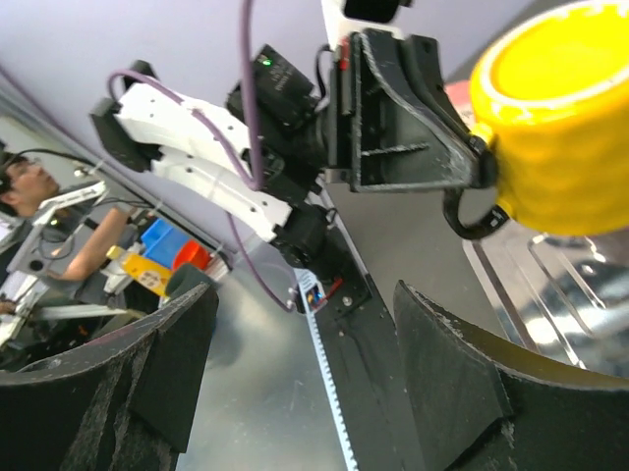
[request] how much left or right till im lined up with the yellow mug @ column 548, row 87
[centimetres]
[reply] Right by 10.8 centimetres.
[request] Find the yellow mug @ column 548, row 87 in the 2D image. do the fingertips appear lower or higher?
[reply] Lower.
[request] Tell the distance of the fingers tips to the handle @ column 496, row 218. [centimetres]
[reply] 13.1 centimetres.
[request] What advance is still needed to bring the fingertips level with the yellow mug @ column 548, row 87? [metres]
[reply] 0.079 metres.
